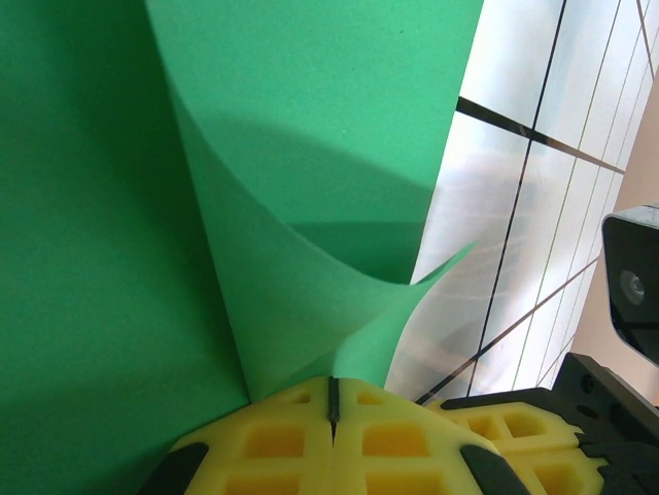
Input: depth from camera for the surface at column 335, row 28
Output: Estimated at 6.9 centimeters.
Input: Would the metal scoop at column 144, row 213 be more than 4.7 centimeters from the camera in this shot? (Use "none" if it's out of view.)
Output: none
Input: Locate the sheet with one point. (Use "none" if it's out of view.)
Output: column 310, row 124
